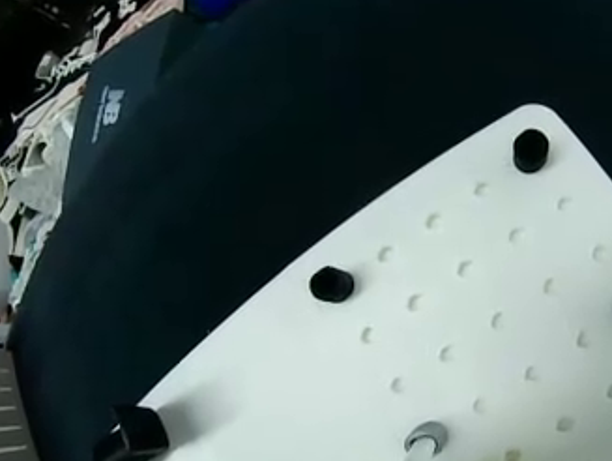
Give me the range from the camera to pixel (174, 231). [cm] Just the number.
20.3

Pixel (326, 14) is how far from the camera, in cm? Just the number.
19.5

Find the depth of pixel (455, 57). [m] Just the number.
0.151

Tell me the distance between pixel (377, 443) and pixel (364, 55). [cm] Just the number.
16.4

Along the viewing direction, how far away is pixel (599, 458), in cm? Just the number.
8.1

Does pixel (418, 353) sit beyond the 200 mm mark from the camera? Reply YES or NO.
NO

